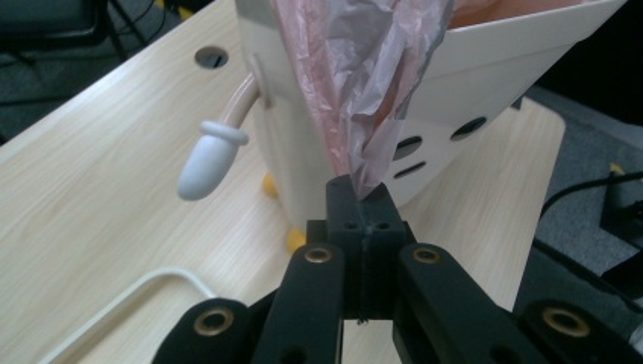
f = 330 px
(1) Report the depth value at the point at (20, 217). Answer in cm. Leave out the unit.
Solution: 35.1
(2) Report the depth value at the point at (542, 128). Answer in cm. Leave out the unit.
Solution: 51.6
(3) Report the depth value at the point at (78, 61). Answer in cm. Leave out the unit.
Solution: 127.2
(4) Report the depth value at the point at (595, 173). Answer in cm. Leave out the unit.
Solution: 135.5
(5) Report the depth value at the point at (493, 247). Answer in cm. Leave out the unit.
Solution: 40.7
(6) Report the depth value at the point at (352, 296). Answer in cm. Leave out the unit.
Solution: 8.3
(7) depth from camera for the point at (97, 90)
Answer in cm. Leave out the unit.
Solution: 44.0
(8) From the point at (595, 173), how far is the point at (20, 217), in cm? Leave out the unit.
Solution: 177.2
